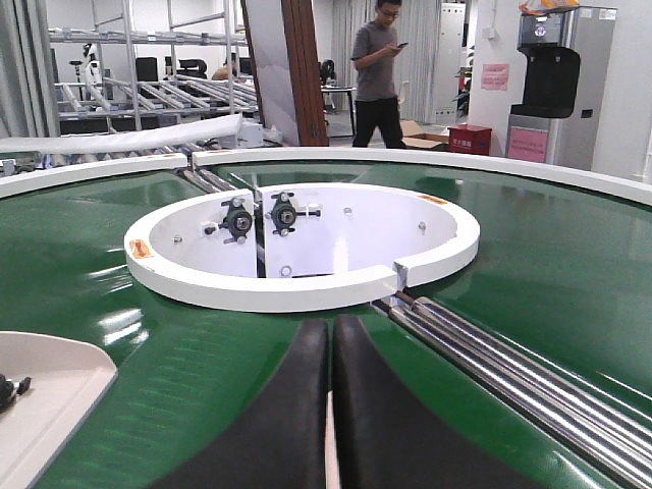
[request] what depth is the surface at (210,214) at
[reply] 1076 millimetres.
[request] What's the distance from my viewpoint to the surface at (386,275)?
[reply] 702 millimetres.
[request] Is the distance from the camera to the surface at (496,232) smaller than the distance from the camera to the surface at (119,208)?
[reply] Yes.
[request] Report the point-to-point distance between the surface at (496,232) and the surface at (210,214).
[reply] 590 millimetres.
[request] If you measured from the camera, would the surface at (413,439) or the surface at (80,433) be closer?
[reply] The surface at (413,439).
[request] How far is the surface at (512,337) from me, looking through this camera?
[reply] 626 millimetres.
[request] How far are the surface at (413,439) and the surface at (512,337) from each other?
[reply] 608 millimetres.
